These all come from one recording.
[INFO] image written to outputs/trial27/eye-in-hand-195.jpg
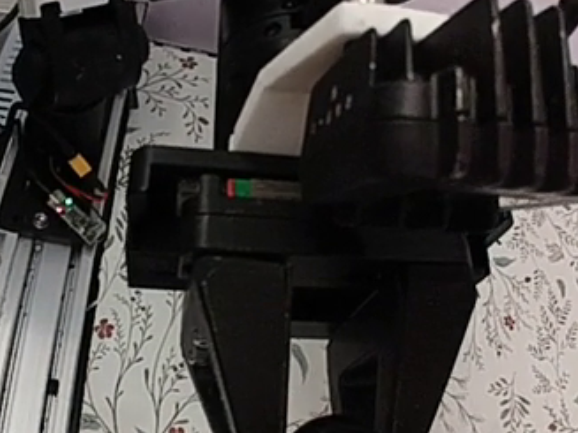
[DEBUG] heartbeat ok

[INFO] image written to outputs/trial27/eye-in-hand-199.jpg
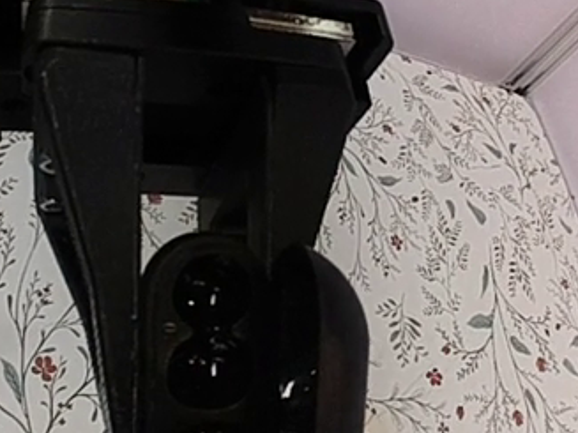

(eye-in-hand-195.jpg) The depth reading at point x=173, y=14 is 0.607 metres.
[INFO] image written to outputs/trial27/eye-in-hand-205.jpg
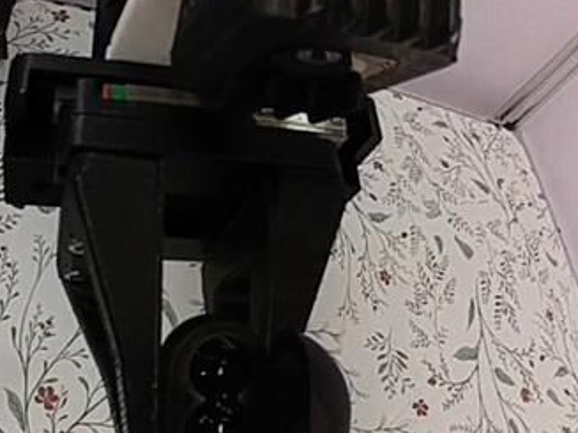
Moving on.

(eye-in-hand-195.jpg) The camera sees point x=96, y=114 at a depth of 0.438 metres.
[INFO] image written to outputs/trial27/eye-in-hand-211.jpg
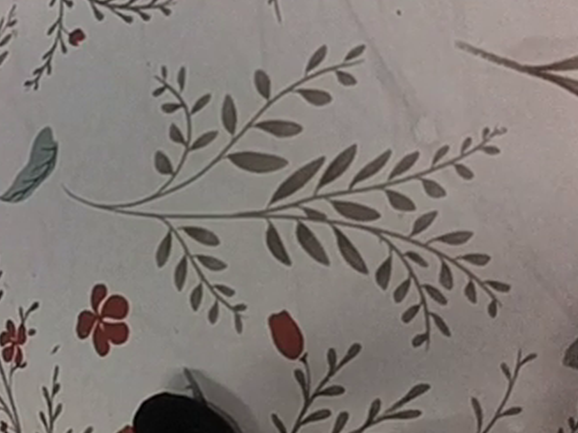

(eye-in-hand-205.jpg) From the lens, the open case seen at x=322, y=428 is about 0.117 metres away.
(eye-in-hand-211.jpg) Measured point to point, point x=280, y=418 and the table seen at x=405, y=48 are 0.074 metres apart.
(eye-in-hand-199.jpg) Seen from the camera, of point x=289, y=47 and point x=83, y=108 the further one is point x=289, y=47.
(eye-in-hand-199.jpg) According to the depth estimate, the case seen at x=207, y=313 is 0.108 metres from the camera.
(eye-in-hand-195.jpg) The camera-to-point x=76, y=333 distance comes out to 0.396 metres.
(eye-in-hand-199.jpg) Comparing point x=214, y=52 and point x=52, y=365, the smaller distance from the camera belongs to point x=214, y=52.
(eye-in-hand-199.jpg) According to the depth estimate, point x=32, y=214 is 0.393 metres from the camera.
